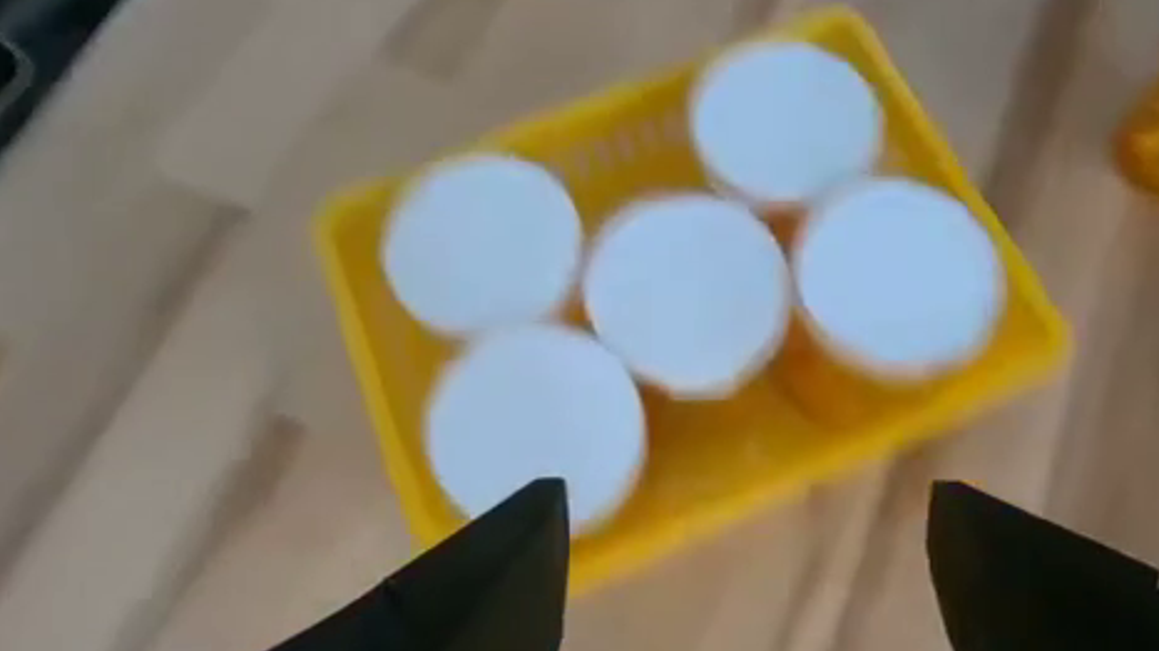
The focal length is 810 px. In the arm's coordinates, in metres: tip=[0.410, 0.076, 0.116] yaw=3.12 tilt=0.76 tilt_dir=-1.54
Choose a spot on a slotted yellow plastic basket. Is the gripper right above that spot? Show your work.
Slotted yellow plastic basket: at (737, 455)
Where the gripper would land: (746, 610)
Gap right in the picture ≈ -0.003 m
Gap up in the picture ≈ 0.028 m
Picture right, in the arm's axes = (cos(yaw), sin(yaw)) = (cos(3.12), sin(3.12)) = (-1.000, 0.022)
Picture up, in the arm's axes = (-sin(yaw), cos(yaw)) = (-0.022, -1.000)
Move = gap right × picture right + gap up × picture up = -0.003 × (-1.000, 0.022) + 0.028 × (-0.022, -1.000) = (0.002, -0.028) m
New position = tip + move = (0.410, 0.076) + (0.002, -0.028) = (0.412, 0.048) m
Length of the move = √(0.002² + (-0.028)²) = 0.028 m
Lined up (within 0.02 m)? 0.028 ≥ 0.02, so no
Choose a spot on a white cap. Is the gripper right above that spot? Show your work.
White cap: at (483, 224)
Where the gripper would land: (746, 610)
Gap right in the picture ≈ -0.060 m
Gap up in the picture ≈ 0.077 m
Picture right, in the arm's axes = (cos(yaw), sin(yaw)) = (cos(3.12), sin(3.12)) = (-1.000, 0.022)
Picture up, in the arm's axes = (-sin(yaw), cos(yaw)) = (-0.022, -1.000)
Move = gap right × picture right + gap up × picture up = -0.060 × (-1.000, 0.022) + 0.077 × (-0.022, -1.000) = (0.058, -0.078) m
New position = tip + move = (0.410, 0.076) + (0.058, -0.078) = (0.468, -0.002) m
Length of the move = √(0.058² + (-0.078)²) = 0.097 m
Lined up (within 0.02 m)? 0.097 ≥ 0.02, so no
